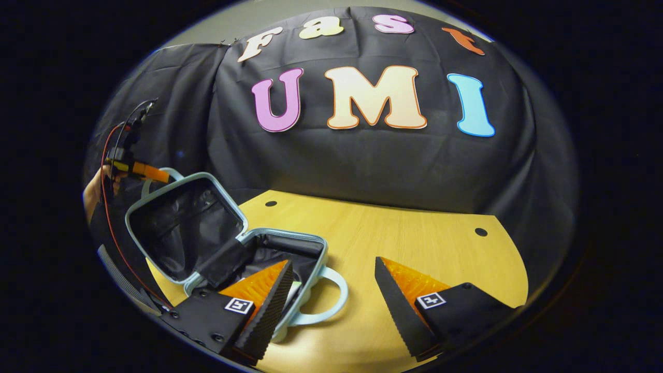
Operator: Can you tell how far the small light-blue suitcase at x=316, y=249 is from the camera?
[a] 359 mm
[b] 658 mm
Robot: a
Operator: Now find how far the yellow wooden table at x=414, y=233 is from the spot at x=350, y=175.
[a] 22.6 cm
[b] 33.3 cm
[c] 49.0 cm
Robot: b
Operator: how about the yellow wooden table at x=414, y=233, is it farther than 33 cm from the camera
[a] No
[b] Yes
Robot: b
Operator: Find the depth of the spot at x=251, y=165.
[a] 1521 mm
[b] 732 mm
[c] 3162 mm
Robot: b
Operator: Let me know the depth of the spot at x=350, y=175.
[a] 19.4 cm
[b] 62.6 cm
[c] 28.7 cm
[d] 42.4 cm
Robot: b
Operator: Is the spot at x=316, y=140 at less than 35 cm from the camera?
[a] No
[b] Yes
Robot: a
